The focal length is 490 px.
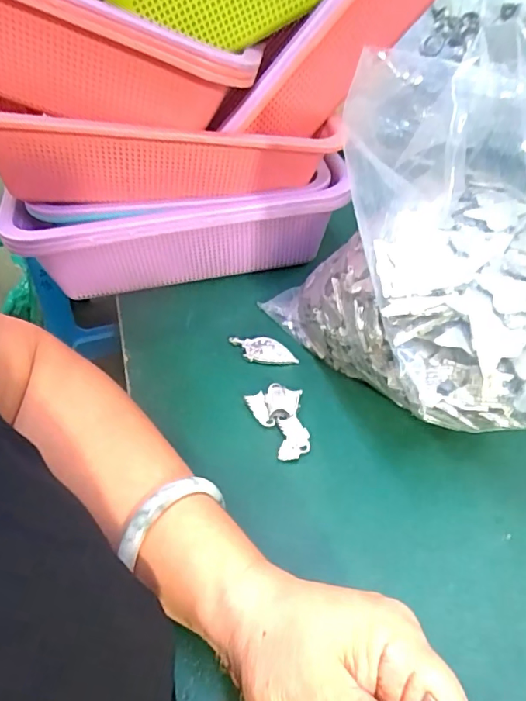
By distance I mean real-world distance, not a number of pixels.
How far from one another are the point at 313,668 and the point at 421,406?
14.7 centimetres

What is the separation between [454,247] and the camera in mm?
301

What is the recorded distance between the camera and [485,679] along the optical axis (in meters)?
0.241

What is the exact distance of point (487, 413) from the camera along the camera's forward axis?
0.878 feet

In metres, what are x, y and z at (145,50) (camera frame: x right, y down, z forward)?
(-0.074, -0.188, 0.310)

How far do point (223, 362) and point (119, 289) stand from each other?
13.7 cm

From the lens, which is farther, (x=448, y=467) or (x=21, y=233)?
(x=21, y=233)

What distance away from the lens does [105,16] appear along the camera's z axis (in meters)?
0.294

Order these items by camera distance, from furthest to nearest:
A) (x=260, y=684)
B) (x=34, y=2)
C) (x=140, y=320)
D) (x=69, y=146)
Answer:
(x=140, y=320) → (x=69, y=146) → (x=34, y=2) → (x=260, y=684)

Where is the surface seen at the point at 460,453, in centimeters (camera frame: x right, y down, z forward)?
(13.4, 7.0, 33.5)

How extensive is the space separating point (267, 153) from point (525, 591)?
33.8 centimetres

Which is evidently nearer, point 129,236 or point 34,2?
point 34,2

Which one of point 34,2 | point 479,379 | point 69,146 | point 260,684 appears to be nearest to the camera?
point 260,684

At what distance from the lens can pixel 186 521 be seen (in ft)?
0.789

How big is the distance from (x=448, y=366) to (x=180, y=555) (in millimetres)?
172

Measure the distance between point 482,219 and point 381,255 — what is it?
4.09 inches

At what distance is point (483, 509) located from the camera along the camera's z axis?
0.304m

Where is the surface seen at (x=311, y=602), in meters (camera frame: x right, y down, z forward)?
(0.020, 0.104, 0.204)

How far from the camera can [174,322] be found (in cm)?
44.3

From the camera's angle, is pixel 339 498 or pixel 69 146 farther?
pixel 69 146

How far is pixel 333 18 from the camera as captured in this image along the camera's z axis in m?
0.365

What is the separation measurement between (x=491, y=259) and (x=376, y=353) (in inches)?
3.46

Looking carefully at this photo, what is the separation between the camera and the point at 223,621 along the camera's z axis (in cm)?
21.1
